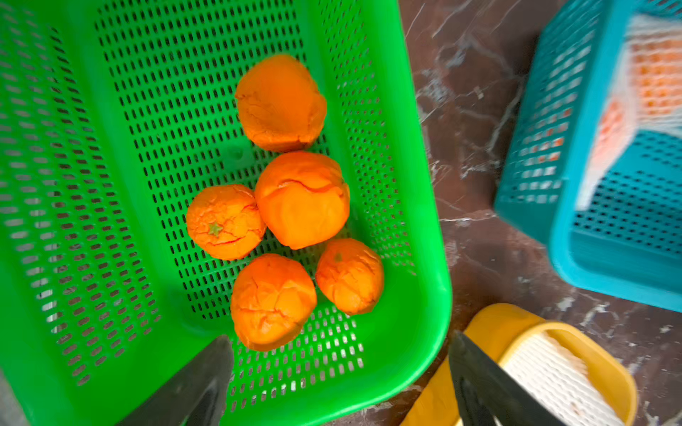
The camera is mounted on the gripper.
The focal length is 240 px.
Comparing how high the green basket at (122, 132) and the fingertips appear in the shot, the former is higher.
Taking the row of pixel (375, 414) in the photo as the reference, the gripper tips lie above it.
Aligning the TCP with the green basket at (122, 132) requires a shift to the left.
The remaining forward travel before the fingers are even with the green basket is 15.6 centimeters.
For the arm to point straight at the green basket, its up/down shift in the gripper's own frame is 5.2 centimeters up.
